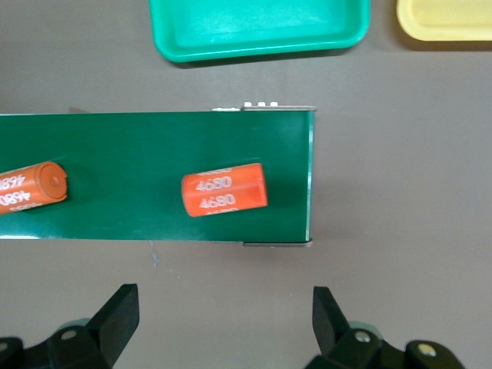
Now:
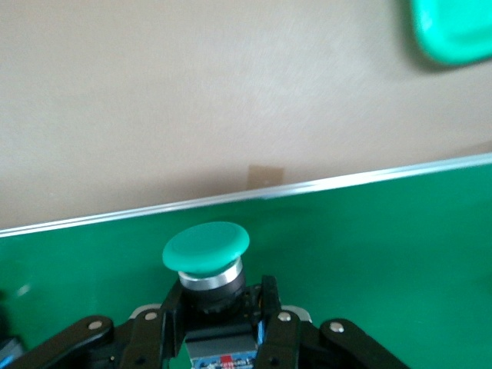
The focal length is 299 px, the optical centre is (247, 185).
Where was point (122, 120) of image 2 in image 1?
out of view
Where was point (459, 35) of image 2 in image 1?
[186, 47]
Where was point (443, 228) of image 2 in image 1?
[128, 146]
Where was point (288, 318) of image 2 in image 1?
on the gripper
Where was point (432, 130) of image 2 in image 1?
[175, 101]
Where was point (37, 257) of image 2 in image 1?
out of view
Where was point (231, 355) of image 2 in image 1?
out of view
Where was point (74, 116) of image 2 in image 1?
out of view
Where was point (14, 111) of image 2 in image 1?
out of view
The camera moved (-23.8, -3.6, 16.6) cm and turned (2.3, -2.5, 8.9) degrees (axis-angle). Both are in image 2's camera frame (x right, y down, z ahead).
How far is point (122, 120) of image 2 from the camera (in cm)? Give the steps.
In image 1: out of view, so can't triangulate
Depth by eye ≈ 24.7 cm
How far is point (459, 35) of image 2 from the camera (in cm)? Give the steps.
In image 1: (186, 47)
Lens distortion: small
Corrected for the turn = (186, 47) rotated by (-2.3, 2.5, -8.9) degrees = (181, 72)
Parallax in x = 181 - 459 = -278 px
Pixels from centre = 181 - 247 = -66 px
Depth = (focal length * move right - pixels from centre * move ahead) / parallax = (299 * (-23.8) - (-66) * 16.6) / (-278) = (-7116.2 - (-1095.6)) / (-278) = -6020.6 / (-278) = 21.7 cm
